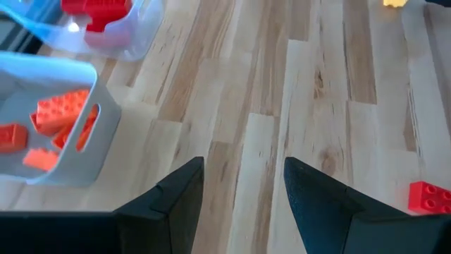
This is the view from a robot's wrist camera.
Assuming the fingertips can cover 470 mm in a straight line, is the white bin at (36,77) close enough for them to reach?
Yep
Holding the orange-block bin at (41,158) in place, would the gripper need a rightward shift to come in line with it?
Nope
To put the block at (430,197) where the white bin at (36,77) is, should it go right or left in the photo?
Left
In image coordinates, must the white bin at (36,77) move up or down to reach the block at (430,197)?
Down
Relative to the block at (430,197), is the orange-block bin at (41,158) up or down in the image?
Up
